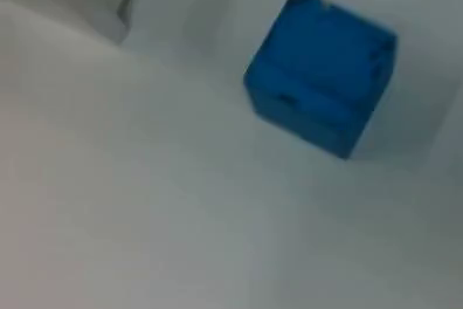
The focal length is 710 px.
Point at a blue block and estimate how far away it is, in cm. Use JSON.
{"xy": [319, 74], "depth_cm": 30.1}
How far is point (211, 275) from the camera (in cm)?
33.3
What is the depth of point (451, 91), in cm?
35.1
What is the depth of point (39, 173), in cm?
34.5
